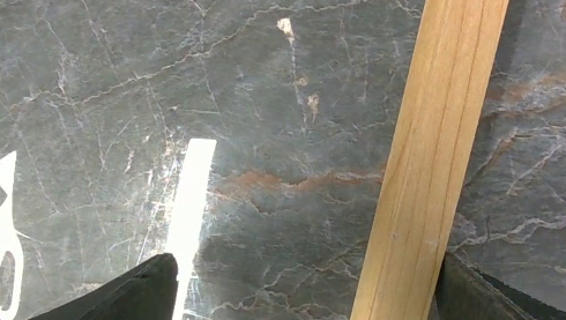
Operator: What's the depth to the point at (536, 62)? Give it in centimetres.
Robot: about 14.3 cm
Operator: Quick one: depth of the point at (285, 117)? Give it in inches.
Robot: about 6.2 in
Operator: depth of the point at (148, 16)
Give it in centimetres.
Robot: about 16.8 cm
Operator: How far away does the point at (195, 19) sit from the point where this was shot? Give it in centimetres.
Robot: about 16.4 cm
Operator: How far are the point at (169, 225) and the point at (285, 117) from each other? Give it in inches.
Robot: about 2.1 in
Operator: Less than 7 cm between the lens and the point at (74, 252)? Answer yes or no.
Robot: no
